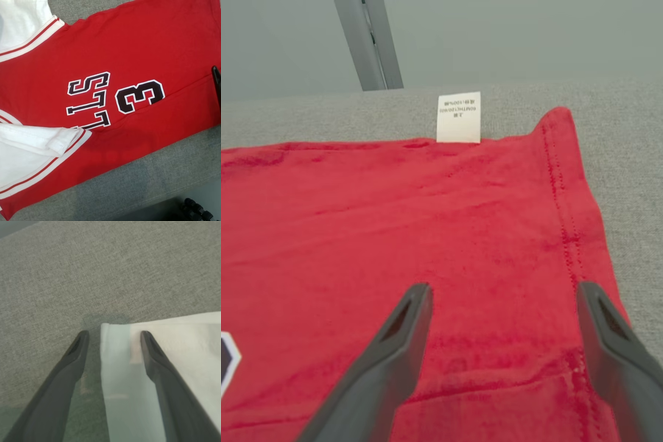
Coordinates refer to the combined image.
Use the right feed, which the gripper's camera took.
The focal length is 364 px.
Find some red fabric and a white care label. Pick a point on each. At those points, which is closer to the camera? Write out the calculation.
Red fabric: at (350, 214), depth: about 18.4 cm
White care label: at (459, 116), depth: about 21.9 cm
Depths: 18.4 < 21.9
Closer to the camera: red fabric
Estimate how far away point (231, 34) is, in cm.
55.9
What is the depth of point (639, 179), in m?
0.201
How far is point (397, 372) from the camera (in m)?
0.080
